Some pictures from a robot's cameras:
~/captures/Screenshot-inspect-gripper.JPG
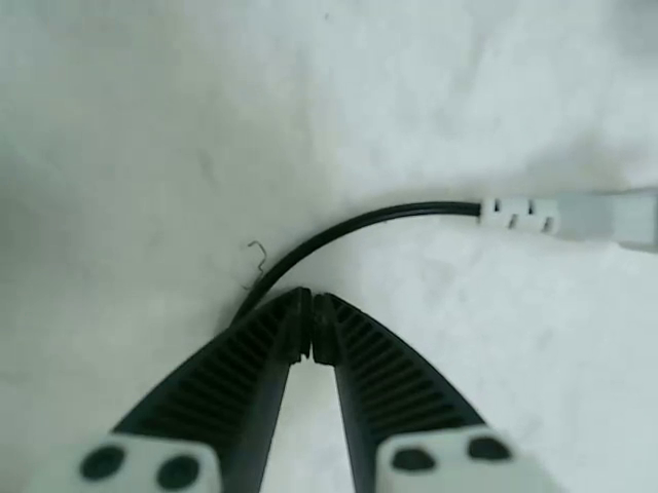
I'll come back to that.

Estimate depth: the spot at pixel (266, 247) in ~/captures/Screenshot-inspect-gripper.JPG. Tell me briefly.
It's 12 centimetres away.
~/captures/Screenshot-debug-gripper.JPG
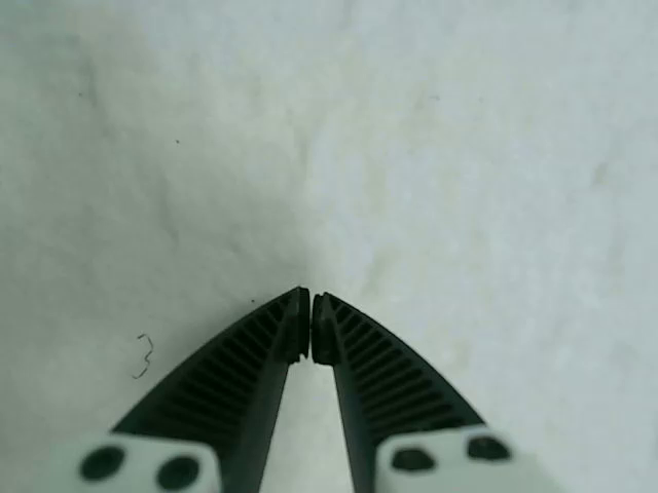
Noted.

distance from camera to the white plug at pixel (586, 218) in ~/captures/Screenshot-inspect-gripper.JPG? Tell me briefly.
Approximately 10 centimetres.
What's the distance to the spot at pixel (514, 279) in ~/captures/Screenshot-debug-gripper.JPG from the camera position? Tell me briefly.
About 14 centimetres.
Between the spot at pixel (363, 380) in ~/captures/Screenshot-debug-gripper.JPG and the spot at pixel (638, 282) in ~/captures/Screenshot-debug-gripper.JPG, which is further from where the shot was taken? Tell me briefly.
The spot at pixel (638, 282) in ~/captures/Screenshot-debug-gripper.JPG, I'd say.
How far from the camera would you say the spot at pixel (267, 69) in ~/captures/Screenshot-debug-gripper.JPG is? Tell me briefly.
13 centimetres.
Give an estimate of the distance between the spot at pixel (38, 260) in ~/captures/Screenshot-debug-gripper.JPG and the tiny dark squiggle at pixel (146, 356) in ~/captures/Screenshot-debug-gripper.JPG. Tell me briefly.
roughly 4 centimetres
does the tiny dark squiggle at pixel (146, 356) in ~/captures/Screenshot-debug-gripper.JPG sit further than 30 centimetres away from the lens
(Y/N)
N
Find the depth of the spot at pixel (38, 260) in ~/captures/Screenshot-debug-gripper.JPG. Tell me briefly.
Depth: 13 centimetres.
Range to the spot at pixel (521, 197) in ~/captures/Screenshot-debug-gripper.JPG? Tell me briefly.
About 14 centimetres.
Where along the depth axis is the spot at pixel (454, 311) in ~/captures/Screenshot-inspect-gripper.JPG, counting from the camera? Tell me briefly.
I'd estimate 13 centimetres.
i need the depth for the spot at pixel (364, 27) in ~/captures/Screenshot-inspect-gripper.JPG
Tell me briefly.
Somewhere near 11 centimetres.
